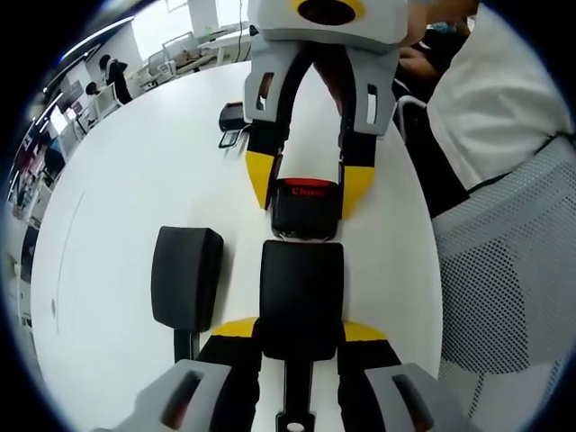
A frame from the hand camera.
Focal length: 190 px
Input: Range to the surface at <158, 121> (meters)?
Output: About 0.224 m.
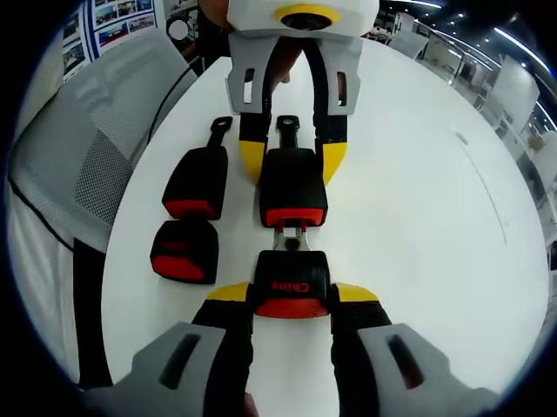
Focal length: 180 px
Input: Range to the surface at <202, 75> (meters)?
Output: About 0.354 m.
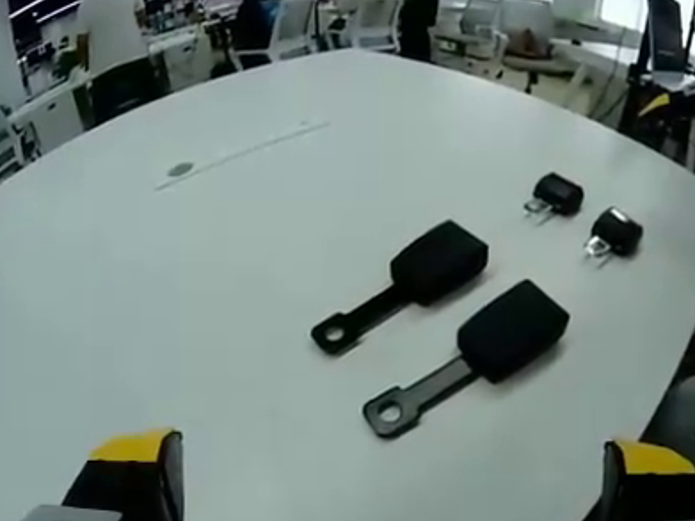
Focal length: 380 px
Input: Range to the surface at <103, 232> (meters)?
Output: About 0.348 m.
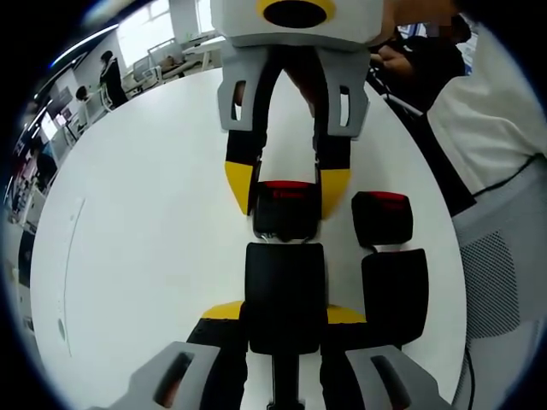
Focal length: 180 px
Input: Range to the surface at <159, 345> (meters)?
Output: About 0.096 m.
